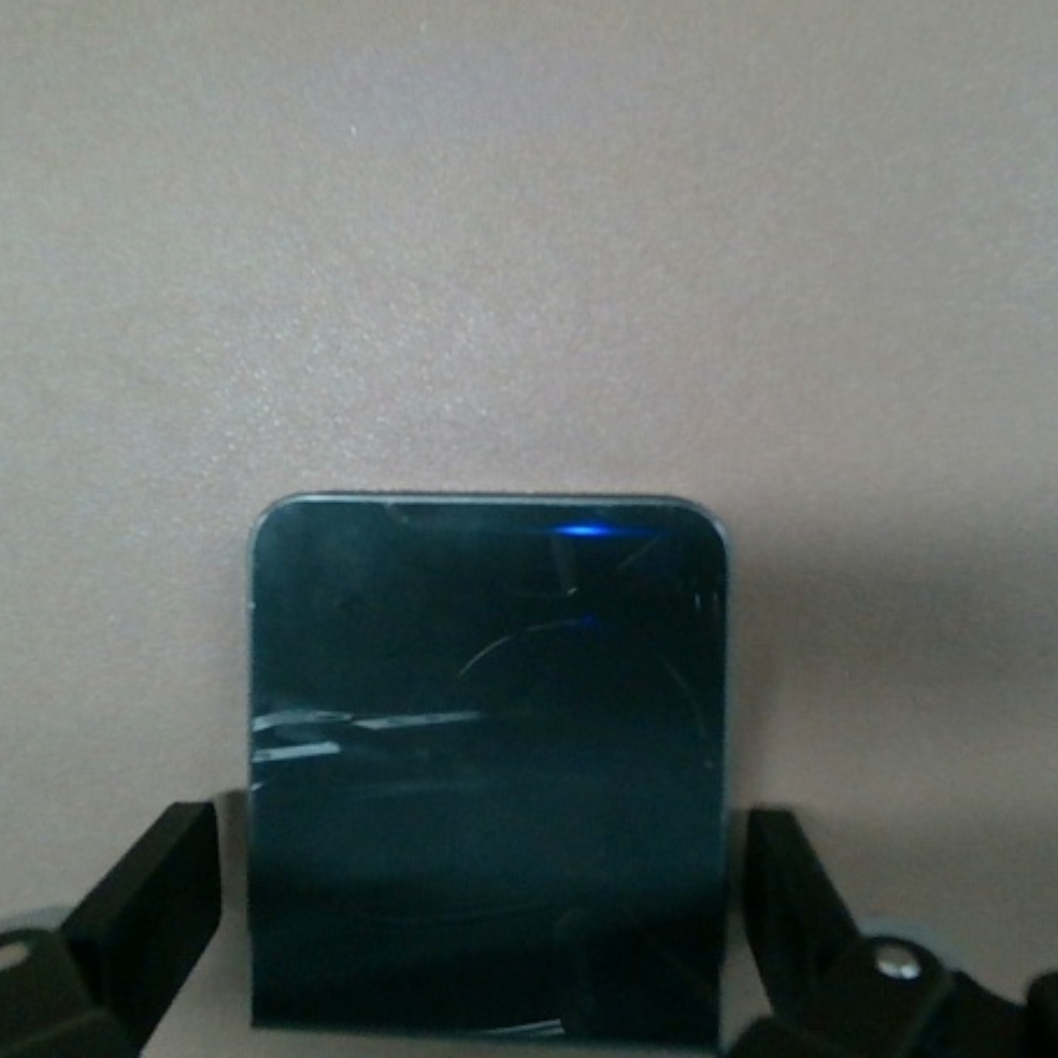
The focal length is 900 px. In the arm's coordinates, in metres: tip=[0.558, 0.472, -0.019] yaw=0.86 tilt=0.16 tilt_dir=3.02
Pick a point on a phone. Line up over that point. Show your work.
Phone: at (484, 745)
Spot straight below the gripper: (490, 831)
Offset right in the image ≈ 0.005 m
Offset up in the image ≈ 0.024 m
Image right, in the arm's axes = (cos(yaw), sin(yaw)) = (cos(0.86), sin(0.86)) = (0.652, 0.758)
Image up, in the arm's axes = (-sin(yaw), cos(yaw)) = (-0.758, 0.652)
Move = offset right × image right + offset up × image up = 0.005 × (0.652, 0.758) + 0.024 × (-0.758, 0.652) = (-0.015, 0.019) m
Target = tip + move = (0.558, 0.472) + (-0.015, 0.019) = (0.543, 0.491) m
Distance to move = √((-0.015)² + 0.019²) = 0.024 m
Lined up before the move (within 0.02 m)? 0.024 ≥ 0.02, so no
